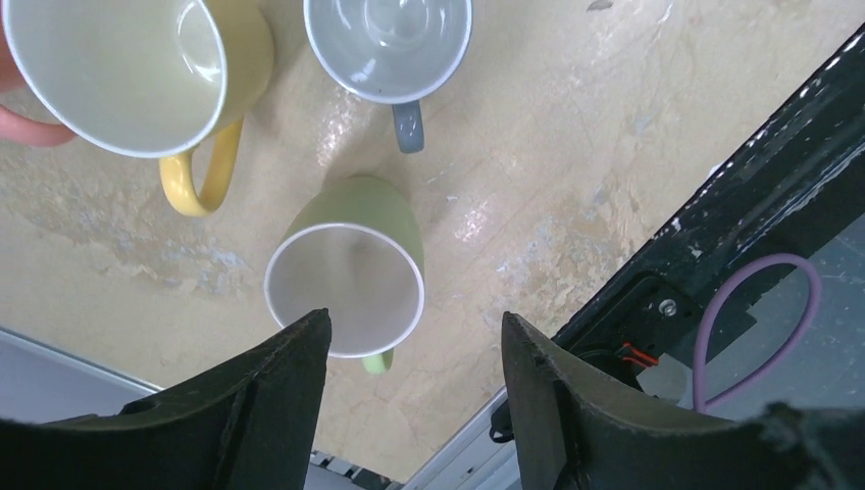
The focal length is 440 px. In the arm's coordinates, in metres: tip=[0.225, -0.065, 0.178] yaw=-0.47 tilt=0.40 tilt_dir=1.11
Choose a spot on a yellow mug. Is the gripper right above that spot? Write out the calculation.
Yellow mug: at (122, 61)
Going straight down, the gripper lands at: (426, 177)
Gap right in the image ~ -0.144 m
Gap up in the image ~ 0.075 m
Image right, in the arm's axes = (cos(yaw), sin(yaw)) = (cos(-0.47), sin(-0.47)) = (0.892, -0.453)
Image up, in the arm's axes = (-sin(yaw), cos(yaw)) = (0.453, 0.892)
Move = gap right * image right + gap up * image up = -0.144 * (0.892, -0.453) + 0.075 * (0.453, 0.892) = (-0.094, 0.132) m
New position = tip + move = (0.225, -0.065) + (-0.094, 0.132) = (0.131, 0.067) m
Length of the move = sqrt((-0.094)**2 + 0.132**2) = 0.162 m
Lined up (within 0.02 m)? 0.162 >= 0.02, so no
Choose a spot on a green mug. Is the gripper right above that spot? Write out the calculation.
Green mug: at (347, 287)
Going straight down, the gripper lands at: (426, 177)
Gap right in the image ~ -0.048 m
Gap up in the image ~ -0.055 m
Image right, in the arm's axes = (cos(yaw), sin(yaw)) = (cos(-0.47), sin(-0.47)) = (0.892, -0.453)
Image up, in the arm's axes = (-sin(yaw), cos(yaw)) = (0.453, 0.892)
Move = gap right * image right + gap up * image up = -0.048 * (0.892, -0.453) + (-0.055) * (0.453, 0.892) = (-0.068, -0.027) m
New position = tip + move = (0.225, -0.065) + (-0.068, -0.027) = (0.157, -0.092) m
Length of the move = sqrt((-0.068)**2 + (-0.027)**2) = 0.073 m
Lined up (within 0.02 m)? 0.073 >= 0.02, so no
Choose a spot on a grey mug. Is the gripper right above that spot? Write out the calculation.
Grey mug: at (389, 42)
Going straight down, the gripper lands at: (426, 177)
Gap right in the image ~ -0.022 m
Gap up in the image ~ 0.084 m
Image right, in the arm's axes = (cos(yaw), sin(yaw)) = (cos(-0.47), sin(-0.47)) = (0.892, -0.453)
Image up, in the arm's axes = (-sin(yaw), cos(yaw)) = (0.453, 0.892)
Move = gap right * image right + gap up * image up = -0.022 * (0.892, -0.453) + 0.084 * (0.453, 0.892) = (0.018, 0.085) m
New position = tip + move = (0.225, -0.065) + (0.018, 0.085) = (0.243, 0.020) m
Length of the move = sqrt(0.018**2 + 0.085**2) = 0.087 m
Lined up (within 0.02 m)? 0.087 >= 0.02, so no
